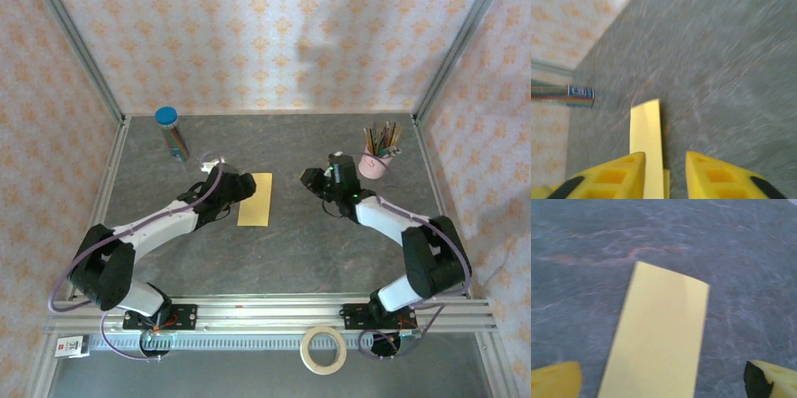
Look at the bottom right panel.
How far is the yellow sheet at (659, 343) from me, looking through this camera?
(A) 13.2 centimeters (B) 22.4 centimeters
B
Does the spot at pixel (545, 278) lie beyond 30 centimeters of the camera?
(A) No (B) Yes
A
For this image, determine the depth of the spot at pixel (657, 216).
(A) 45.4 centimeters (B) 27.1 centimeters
B
